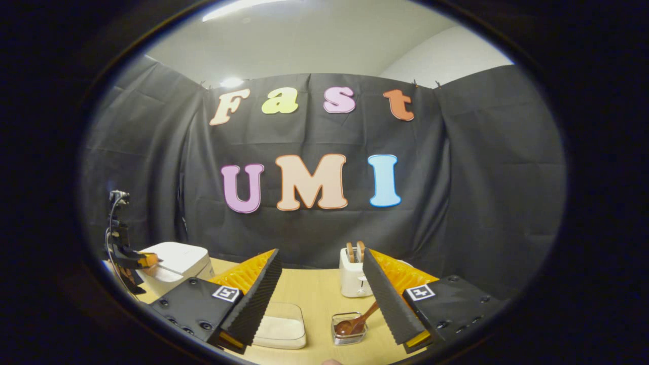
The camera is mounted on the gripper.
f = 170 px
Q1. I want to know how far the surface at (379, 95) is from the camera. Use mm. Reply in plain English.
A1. The z-distance from the camera to the surface at (379, 95) is 936 millimeters.

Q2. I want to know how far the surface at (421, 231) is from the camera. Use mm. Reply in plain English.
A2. The z-distance from the camera to the surface at (421, 231) is 850 millimeters.

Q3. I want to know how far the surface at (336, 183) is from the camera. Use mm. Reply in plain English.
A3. The z-distance from the camera to the surface at (336, 183) is 880 millimeters.

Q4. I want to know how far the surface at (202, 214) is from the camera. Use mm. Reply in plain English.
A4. The z-distance from the camera to the surface at (202, 214) is 785 millimeters.

